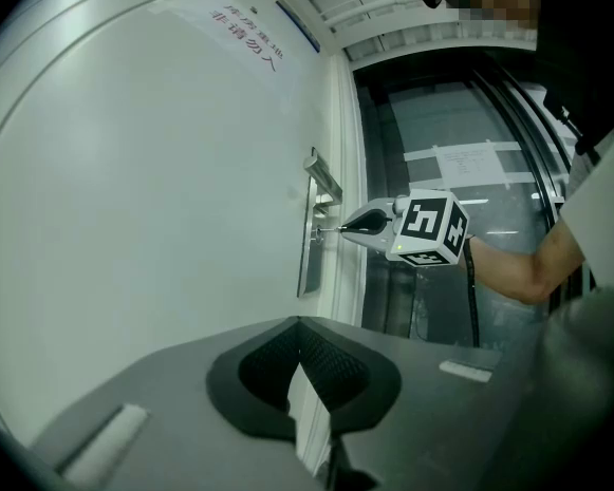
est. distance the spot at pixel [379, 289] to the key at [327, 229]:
0.365 m
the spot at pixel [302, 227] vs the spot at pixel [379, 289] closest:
The spot at pixel [302, 227]
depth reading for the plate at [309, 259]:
0.305 m
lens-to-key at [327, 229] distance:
0.349 m
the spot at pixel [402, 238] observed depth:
0.184 m
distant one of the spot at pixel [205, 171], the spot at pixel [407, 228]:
The spot at pixel [407, 228]
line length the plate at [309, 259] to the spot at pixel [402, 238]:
0.171 m
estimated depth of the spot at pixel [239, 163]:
0.183 m
